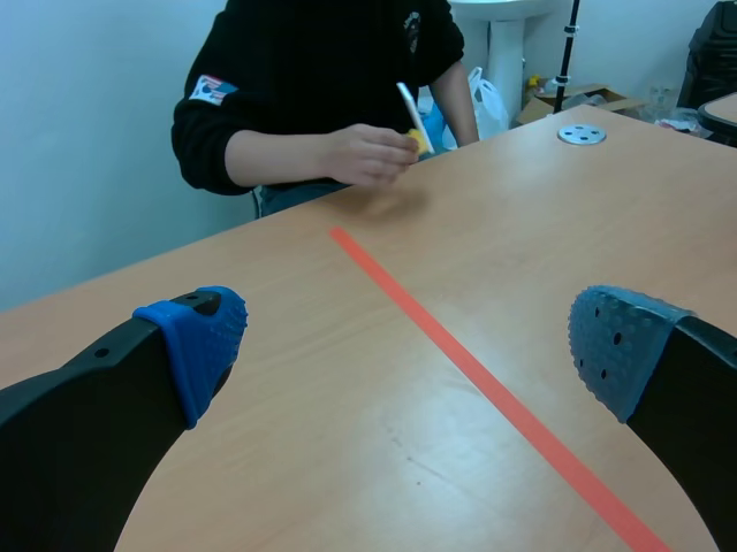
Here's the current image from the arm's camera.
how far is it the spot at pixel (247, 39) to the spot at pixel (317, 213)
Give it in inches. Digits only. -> 12.5
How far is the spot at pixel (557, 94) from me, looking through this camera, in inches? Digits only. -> 68.2
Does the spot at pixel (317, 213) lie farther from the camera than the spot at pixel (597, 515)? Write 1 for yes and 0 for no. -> 1
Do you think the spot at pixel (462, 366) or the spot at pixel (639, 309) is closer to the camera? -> spot at pixel (639, 309)
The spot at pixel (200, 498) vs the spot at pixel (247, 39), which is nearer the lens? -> spot at pixel (200, 498)
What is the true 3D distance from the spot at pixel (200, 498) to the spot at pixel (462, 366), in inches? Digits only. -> 9.4
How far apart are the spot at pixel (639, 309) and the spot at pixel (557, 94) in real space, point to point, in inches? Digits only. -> 75.5
